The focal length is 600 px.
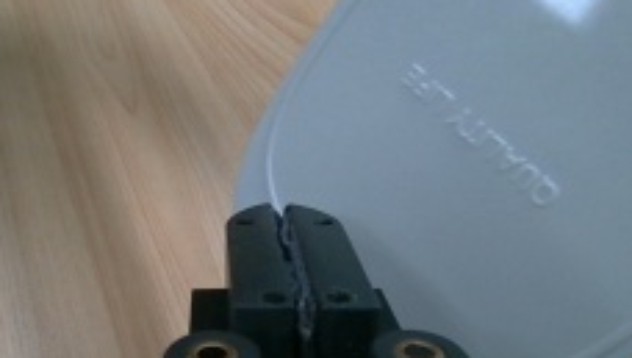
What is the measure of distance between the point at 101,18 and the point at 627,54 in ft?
1.055

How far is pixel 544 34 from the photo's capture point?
0.104 m

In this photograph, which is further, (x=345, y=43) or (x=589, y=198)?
(x=345, y=43)

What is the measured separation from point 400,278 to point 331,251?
2.9 cm

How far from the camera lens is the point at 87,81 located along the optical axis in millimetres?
316

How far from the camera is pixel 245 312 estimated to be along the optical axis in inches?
3.11

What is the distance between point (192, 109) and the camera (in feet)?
1.033

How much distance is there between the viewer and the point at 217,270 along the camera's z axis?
0.813ft

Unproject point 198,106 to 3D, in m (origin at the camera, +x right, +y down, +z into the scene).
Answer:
(-0.063, -0.038, 0.318)

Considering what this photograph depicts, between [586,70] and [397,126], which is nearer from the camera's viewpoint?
[586,70]

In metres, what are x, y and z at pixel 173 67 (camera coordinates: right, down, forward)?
(-0.081, -0.063, 0.337)

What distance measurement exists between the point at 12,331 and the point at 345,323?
180 mm

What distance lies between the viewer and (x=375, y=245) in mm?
124

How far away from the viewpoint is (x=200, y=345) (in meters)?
0.072

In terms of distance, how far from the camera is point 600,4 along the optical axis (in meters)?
0.100

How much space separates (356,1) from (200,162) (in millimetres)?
175

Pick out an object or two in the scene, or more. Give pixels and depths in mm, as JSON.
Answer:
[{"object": "tilted lid", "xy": [541, 142], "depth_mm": 102}]

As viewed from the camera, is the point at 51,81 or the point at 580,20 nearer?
the point at 580,20
